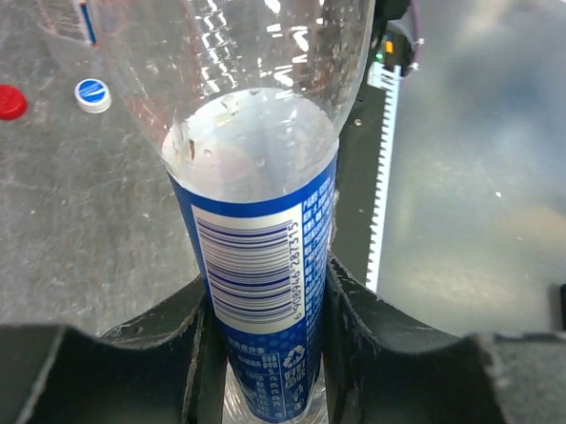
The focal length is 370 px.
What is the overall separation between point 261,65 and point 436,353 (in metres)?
0.056

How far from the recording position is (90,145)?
0.359 metres

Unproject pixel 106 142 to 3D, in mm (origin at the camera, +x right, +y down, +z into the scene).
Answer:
(-174, -69, 365)

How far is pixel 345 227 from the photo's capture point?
0.418 metres

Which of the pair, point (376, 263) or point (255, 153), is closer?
point (255, 153)

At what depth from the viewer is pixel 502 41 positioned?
580 mm

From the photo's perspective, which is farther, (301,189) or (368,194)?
(368,194)

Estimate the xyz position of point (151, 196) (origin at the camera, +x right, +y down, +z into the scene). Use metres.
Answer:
(-0.129, -0.015, 0.365)

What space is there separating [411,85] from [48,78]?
16.87 inches

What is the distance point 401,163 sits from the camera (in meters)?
0.464

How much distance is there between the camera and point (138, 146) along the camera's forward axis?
1.225 feet

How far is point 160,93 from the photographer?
7.2cm

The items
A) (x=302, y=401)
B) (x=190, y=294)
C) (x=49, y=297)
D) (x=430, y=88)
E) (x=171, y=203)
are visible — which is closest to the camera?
(x=190, y=294)

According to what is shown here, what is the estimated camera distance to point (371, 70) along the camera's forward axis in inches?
19.00

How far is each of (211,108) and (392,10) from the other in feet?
1.309

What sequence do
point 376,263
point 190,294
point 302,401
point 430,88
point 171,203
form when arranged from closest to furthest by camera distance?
point 190,294 < point 302,401 < point 171,203 < point 376,263 < point 430,88

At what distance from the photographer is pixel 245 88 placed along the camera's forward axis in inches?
2.80

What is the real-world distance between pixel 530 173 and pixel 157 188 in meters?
0.502

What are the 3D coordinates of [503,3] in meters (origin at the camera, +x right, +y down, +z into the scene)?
(0.361, -0.342, 0.605)

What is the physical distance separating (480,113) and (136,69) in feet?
1.841

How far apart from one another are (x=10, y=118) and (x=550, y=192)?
0.666 m

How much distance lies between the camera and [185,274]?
14.06 inches
